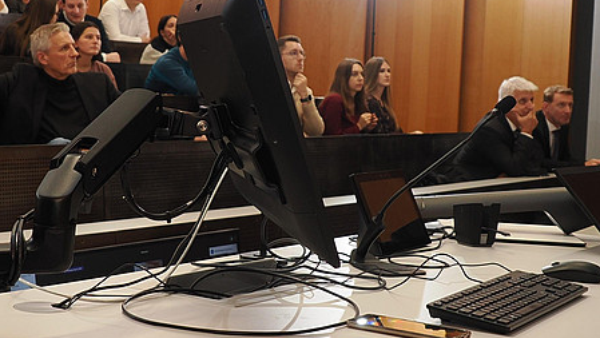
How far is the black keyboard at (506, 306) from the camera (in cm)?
159.2
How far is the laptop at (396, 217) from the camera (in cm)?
218.8
